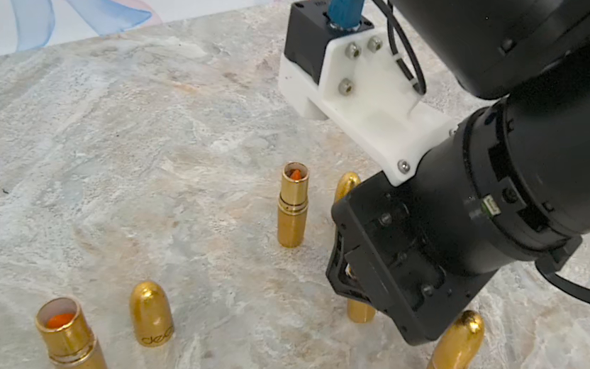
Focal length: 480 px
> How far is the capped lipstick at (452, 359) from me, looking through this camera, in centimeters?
23.3 cm
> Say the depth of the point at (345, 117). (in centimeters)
21.5 cm
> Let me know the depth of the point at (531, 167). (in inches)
5.6 in
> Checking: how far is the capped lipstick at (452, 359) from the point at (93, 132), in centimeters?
31.0 cm
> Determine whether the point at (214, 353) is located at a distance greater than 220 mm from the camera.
yes
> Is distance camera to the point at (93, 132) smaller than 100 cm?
yes
